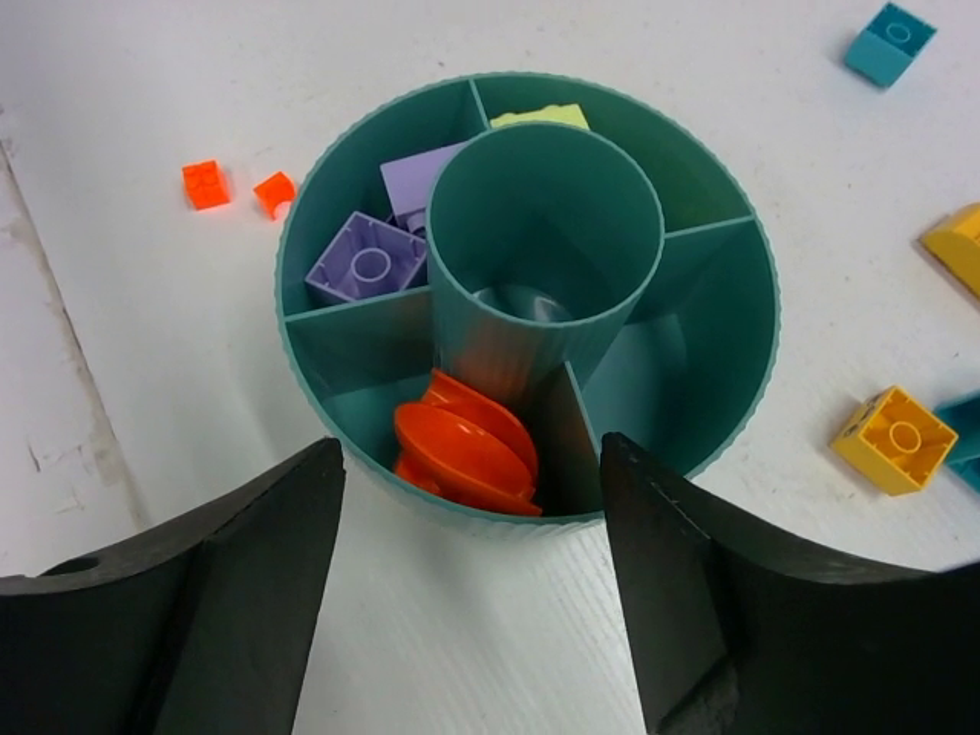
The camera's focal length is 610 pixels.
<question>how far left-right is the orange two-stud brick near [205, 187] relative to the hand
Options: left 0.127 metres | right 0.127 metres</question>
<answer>left 0.127 metres</answer>
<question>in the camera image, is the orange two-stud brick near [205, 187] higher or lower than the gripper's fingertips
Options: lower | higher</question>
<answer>higher</answer>
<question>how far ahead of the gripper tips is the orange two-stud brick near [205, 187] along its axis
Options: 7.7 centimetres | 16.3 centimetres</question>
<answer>16.3 centimetres</answer>
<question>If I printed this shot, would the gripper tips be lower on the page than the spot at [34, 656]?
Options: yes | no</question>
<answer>no</answer>
